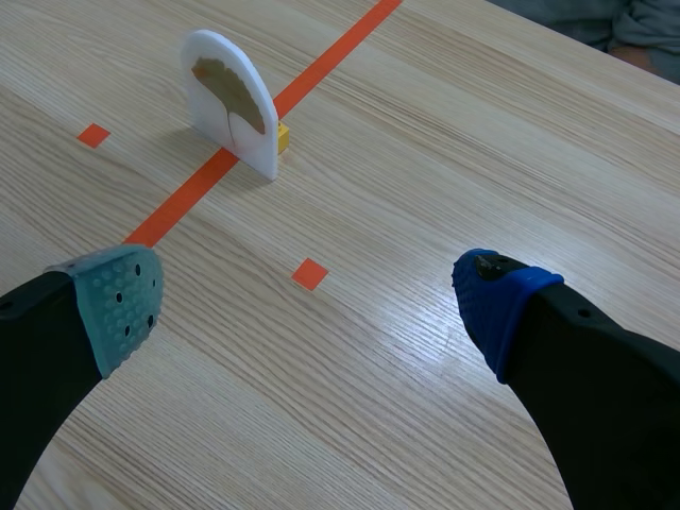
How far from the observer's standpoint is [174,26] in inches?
16.15

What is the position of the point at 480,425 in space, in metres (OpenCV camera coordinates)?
(0.087, 0.112, 0.266)

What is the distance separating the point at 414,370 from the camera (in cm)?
27.9

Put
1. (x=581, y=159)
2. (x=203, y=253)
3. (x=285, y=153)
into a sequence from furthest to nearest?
(x=581, y=159) → (x=285, y=153) → (x=203, y=253)

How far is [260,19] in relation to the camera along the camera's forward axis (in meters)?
0.43

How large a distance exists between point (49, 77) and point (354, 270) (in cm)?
32.5

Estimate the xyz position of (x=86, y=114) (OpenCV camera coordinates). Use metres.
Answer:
(-0.222, -0.118, 0.351)

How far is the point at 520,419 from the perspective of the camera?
0.27 metres

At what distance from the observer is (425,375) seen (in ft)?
0.91

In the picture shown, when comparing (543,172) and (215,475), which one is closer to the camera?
(215,475)

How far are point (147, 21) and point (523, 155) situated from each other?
1.273 feet

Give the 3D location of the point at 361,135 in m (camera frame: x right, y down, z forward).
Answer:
(0.014, -0.103, 0.367)

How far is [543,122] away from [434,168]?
13.0cm

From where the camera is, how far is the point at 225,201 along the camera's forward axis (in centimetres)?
32.4

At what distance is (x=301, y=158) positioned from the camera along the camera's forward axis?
1.147ft

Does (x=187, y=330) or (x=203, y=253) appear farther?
(x=203, y=253)

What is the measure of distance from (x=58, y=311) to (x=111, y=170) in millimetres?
289

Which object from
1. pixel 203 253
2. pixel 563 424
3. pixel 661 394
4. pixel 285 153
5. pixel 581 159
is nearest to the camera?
pixel 661 394

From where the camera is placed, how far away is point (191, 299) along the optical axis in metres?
0.29

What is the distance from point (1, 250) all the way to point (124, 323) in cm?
26.8

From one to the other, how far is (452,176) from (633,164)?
17.9 cm

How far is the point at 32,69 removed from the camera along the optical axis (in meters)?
0.37
